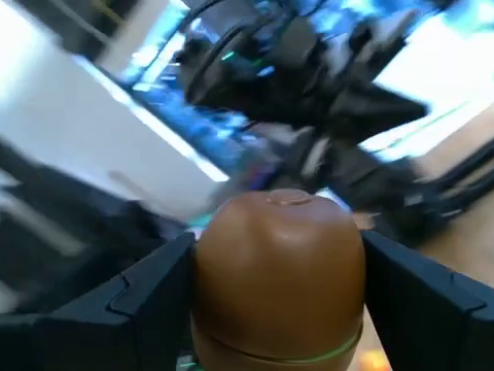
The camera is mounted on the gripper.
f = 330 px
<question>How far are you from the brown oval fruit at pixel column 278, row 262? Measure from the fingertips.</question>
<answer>2.9 cm</answer>
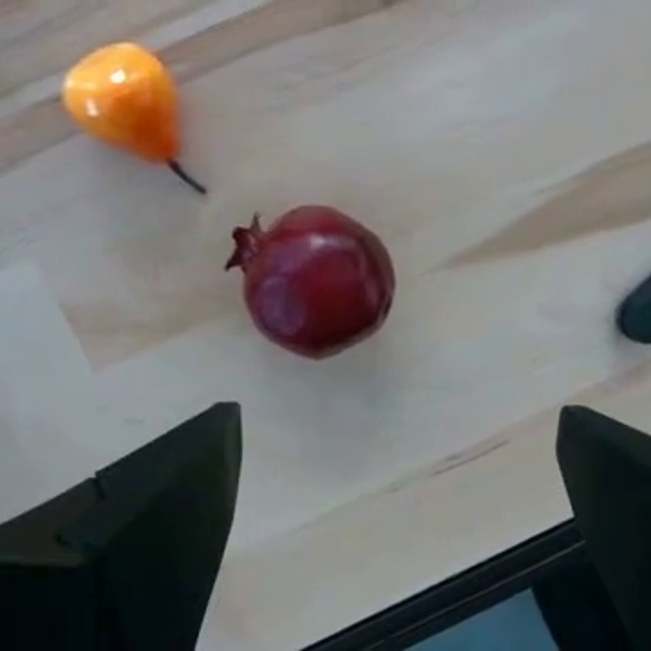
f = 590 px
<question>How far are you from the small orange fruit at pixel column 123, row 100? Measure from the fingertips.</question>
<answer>12.7 cm</answer>
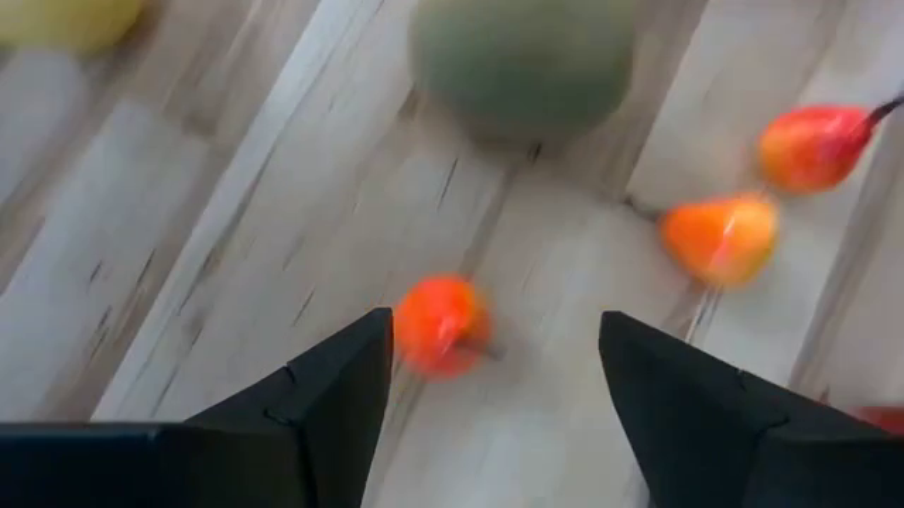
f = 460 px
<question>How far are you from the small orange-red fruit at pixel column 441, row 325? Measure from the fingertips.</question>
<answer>2.7 cm</answer>
